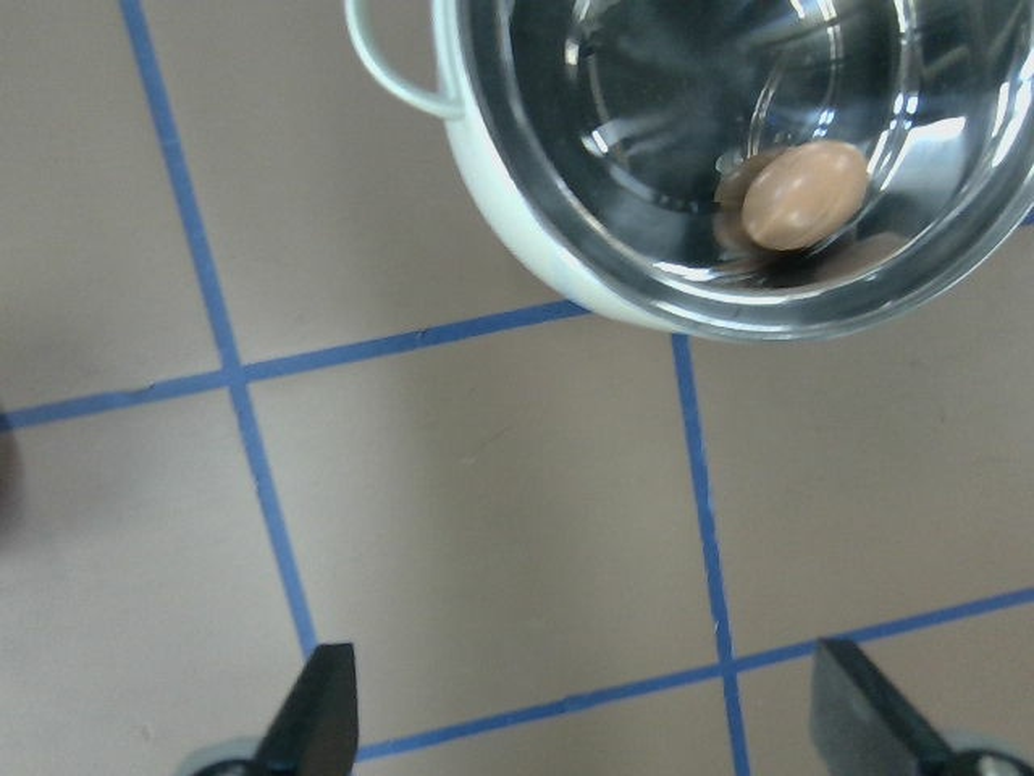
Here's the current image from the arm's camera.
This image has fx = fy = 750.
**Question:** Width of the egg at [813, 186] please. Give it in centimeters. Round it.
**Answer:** 6

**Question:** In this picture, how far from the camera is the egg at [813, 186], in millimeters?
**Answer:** 327

